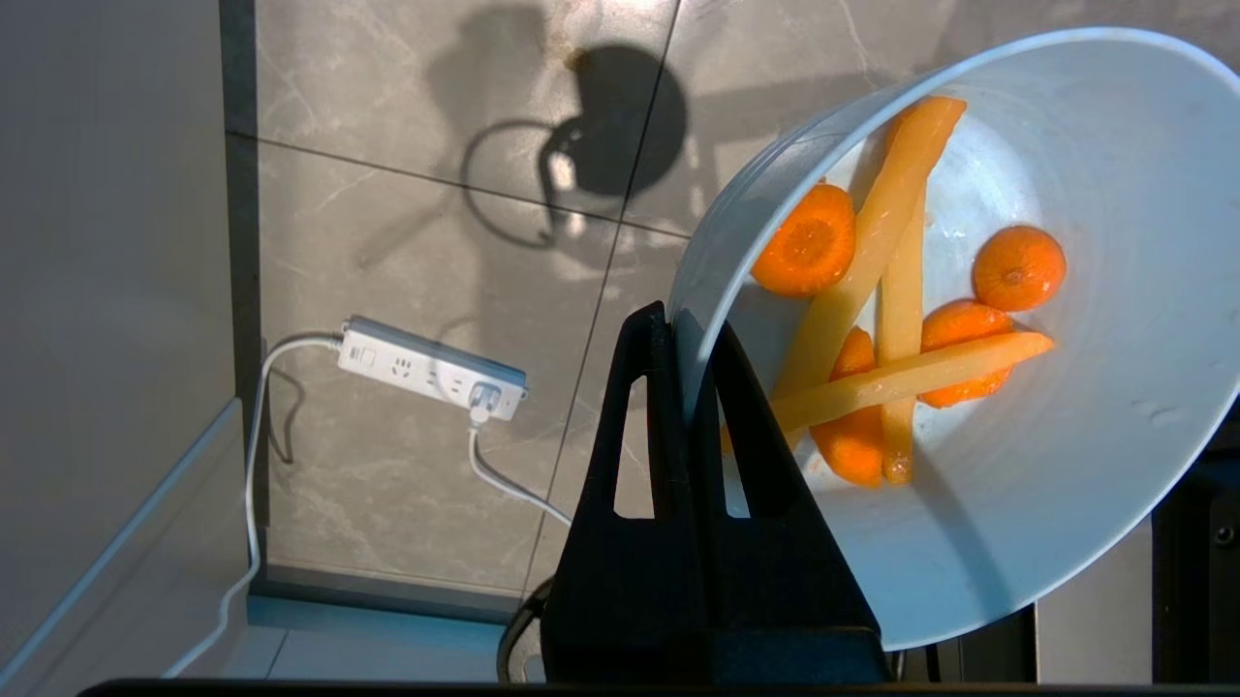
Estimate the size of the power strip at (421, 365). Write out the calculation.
True span ≈ 21.4 cm
Opposite edges: (343, 339), (522, 399)
Span in the image = √((522 − 343)² + (399 − 339)²) = 189 px
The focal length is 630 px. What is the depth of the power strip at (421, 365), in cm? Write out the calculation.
Depth = focal length × true span / span in the image = 630 × 21.4 / 189 = 71.3 cm
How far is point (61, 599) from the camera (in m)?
0.434
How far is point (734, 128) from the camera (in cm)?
64.6
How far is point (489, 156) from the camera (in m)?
0.643
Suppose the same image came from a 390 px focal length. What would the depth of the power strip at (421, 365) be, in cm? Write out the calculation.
Depth = focal length × true span / span in the image = 390 × 21.4 / 189 = 44.2 cm
